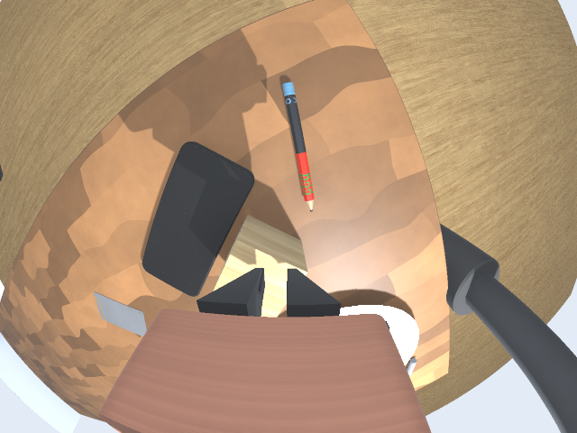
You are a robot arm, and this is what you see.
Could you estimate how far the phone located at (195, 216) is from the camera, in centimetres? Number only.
18.9
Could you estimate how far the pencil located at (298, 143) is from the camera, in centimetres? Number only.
17.4
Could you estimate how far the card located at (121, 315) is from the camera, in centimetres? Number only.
23.7
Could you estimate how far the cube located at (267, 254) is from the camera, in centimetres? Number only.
15.2
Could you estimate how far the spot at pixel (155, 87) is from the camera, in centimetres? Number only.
15.9
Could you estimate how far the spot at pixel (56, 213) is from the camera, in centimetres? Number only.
18.9
